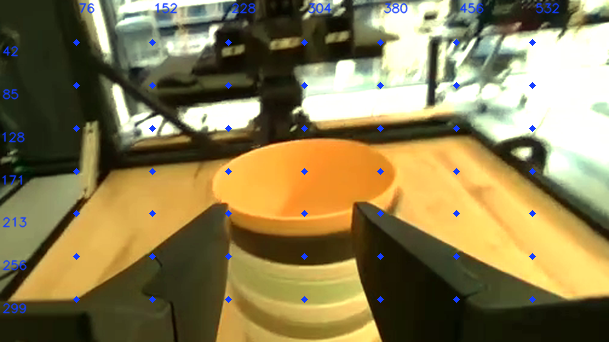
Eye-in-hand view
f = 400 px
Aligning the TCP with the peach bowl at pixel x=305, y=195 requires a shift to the right.
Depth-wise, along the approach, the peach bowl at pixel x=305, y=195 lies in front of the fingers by 9.8 inches.
